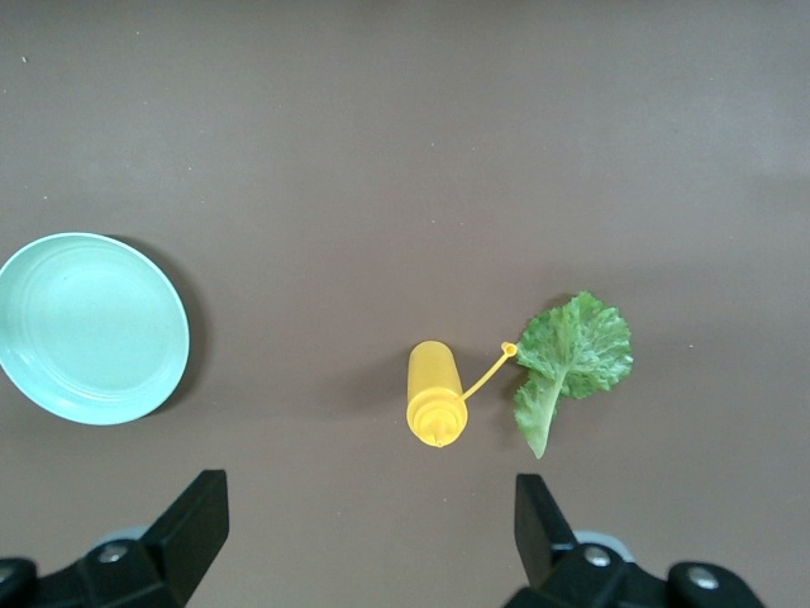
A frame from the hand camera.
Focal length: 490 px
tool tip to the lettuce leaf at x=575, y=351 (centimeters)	37.8
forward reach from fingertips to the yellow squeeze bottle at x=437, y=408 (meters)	0.203
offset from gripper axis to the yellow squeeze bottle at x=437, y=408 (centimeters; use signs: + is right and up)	(3.5, -4.1)
